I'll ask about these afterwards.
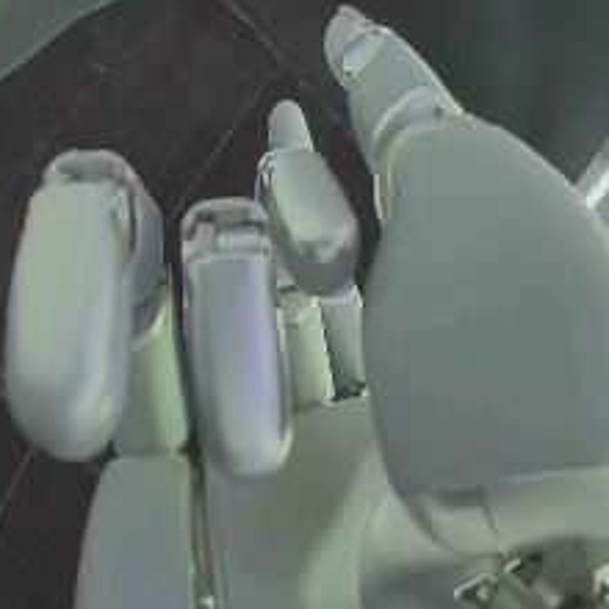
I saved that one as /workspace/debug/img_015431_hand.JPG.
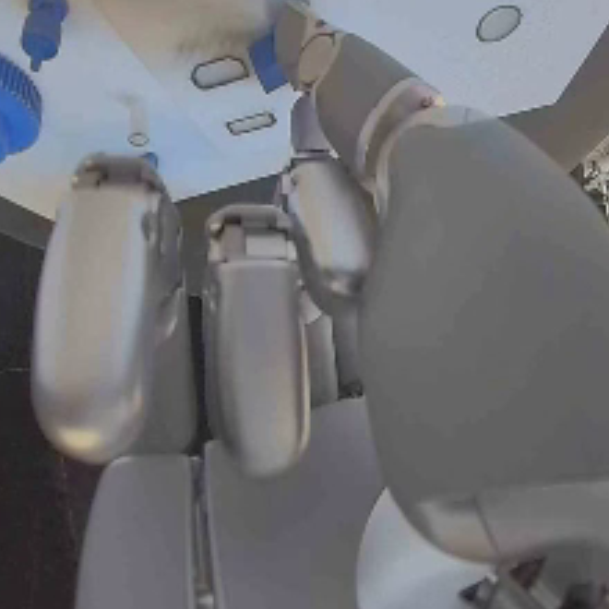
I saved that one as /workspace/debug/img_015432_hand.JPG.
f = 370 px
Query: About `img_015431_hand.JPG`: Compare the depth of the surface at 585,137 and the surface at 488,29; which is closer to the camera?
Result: surface at 488,29
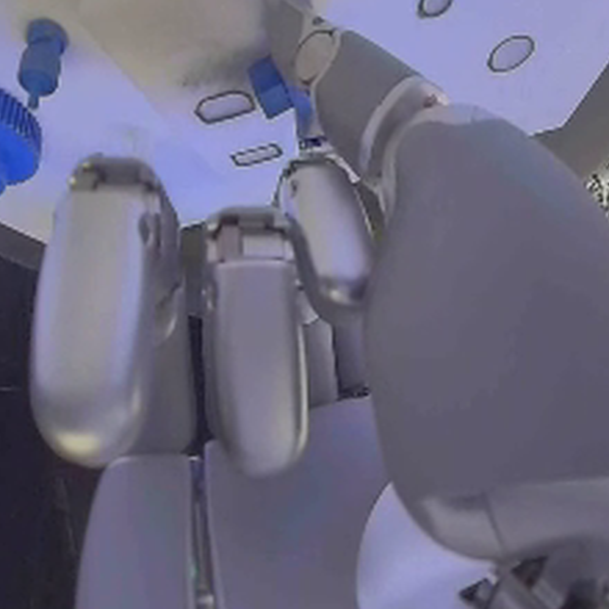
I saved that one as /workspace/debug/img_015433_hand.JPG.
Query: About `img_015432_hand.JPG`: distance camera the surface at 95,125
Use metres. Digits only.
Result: 0.167
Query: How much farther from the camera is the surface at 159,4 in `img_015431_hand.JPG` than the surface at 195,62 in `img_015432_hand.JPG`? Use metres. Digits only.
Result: 0.591
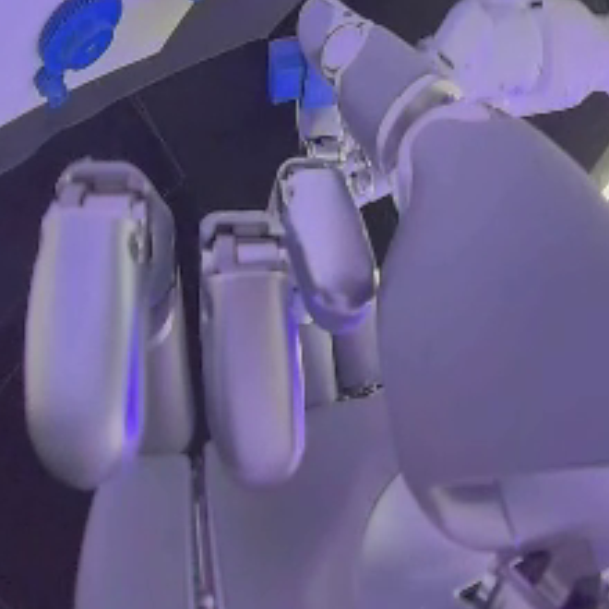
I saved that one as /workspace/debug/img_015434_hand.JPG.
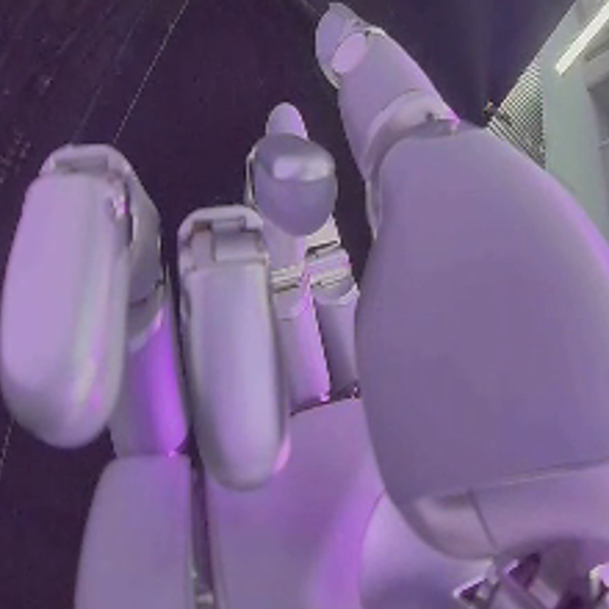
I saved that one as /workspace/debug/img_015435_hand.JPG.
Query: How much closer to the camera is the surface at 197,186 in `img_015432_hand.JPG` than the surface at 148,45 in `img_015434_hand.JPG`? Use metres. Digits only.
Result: 0.078
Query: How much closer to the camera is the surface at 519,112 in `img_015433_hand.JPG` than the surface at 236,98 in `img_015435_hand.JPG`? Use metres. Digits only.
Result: 0.613
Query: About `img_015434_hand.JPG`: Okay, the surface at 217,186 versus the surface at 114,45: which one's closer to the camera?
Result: surface at 114,45
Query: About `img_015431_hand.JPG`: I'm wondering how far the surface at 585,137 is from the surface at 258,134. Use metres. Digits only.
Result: 1.049
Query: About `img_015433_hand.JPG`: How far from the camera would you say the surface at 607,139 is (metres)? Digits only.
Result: 0.251
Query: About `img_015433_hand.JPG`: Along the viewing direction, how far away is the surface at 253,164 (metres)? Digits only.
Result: 0.180
